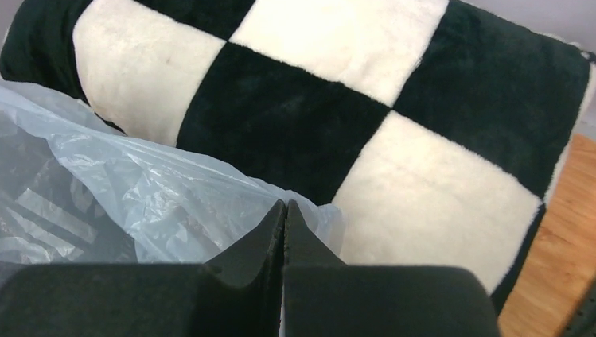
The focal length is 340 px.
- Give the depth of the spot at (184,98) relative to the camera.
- The spot at (184,98) is at a depth of 0.297 meters.
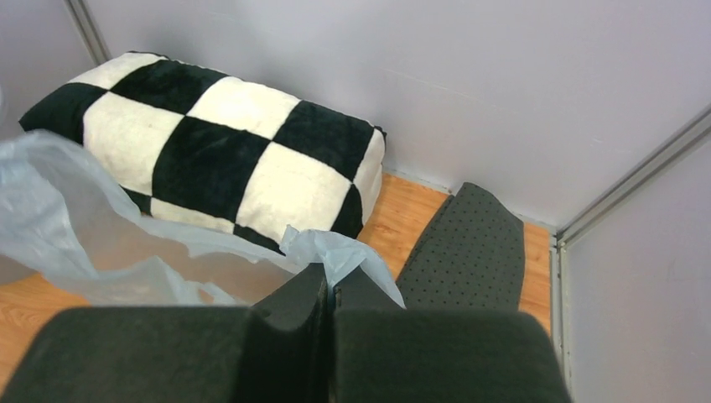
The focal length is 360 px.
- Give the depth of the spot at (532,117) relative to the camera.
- The spot at (532,117) is at a depth of 0.655 meters.
